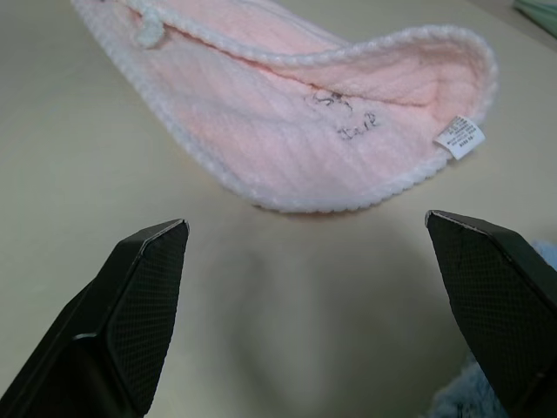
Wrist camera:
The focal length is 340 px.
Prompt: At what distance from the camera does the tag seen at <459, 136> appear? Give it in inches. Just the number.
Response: 8.2

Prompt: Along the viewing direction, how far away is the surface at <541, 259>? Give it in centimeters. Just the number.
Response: 6.7

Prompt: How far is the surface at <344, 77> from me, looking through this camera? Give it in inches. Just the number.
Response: 8.6

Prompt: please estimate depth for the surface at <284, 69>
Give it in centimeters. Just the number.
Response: 22.3

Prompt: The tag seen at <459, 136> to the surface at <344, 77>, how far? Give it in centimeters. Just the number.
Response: 7.9

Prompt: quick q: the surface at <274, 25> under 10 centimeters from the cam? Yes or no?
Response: No.

